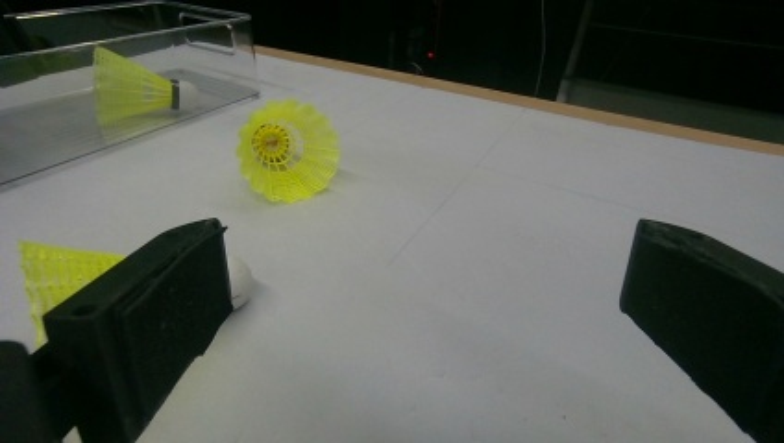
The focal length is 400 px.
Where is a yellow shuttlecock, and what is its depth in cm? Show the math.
Pixel: (287, 150)
Endpoints: (260, 110), (316, 193)
Span in the image = sqrt((316 - 260)**2 + (193 - 110)**2) = 100 px
Real span ~ 6.2 cm
Depth = focal length * real span / span in the image = 400 * 6.2 / 100 = 24.8 cm
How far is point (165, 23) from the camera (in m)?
0.429
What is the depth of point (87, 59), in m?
0.275
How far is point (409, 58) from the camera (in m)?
1.823
